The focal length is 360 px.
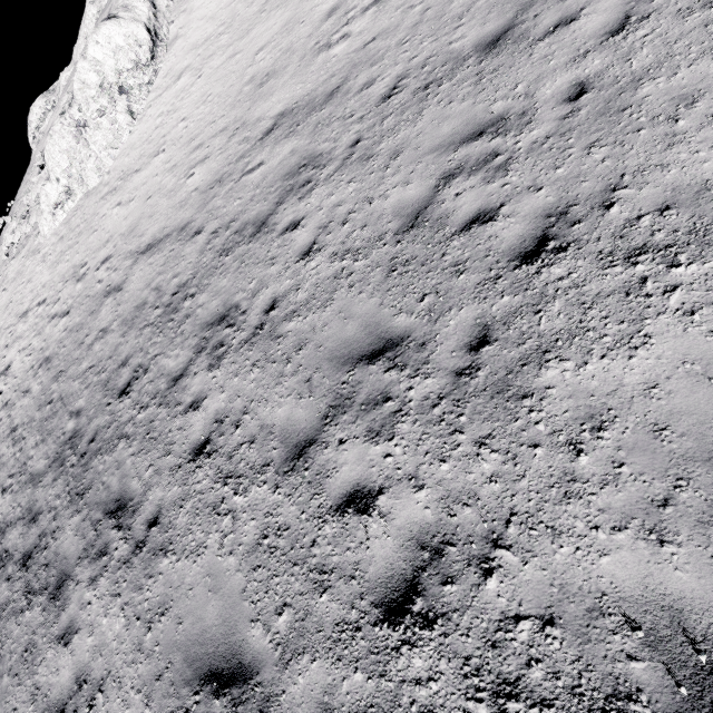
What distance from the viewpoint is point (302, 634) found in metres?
3.71

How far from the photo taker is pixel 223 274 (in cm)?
838

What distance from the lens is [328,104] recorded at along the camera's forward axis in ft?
29.9

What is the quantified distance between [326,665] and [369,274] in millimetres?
4919

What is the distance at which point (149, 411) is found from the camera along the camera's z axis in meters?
7.60

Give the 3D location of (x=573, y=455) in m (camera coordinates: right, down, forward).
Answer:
(1.92, 0.87, 3.16)

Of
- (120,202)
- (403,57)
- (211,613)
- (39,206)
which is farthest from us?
(39,206)

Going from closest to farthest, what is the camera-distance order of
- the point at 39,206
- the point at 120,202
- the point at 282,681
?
1. the point at 282,681
2. the point at 120,202
3. the point at 39,206

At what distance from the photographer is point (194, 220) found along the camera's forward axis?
10.7 m

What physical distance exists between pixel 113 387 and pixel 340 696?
8.81 meters

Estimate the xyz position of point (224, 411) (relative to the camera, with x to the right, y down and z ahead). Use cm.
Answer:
(-227, 95, 613)

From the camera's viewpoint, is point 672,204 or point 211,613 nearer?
point 672,204

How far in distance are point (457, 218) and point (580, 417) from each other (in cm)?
334

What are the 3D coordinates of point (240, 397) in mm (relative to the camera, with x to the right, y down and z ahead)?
(-1984, 693, 6074)

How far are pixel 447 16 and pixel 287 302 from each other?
295 inches

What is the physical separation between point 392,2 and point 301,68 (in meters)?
3.01

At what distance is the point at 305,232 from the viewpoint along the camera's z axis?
725cm

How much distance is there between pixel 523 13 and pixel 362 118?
3.43 metres

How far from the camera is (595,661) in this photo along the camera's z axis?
253 centimetres

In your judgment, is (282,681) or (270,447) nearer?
(282,681)

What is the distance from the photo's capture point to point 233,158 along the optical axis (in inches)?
431

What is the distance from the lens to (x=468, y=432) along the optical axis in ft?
12.2

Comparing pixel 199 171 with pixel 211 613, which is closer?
pixel 211 613
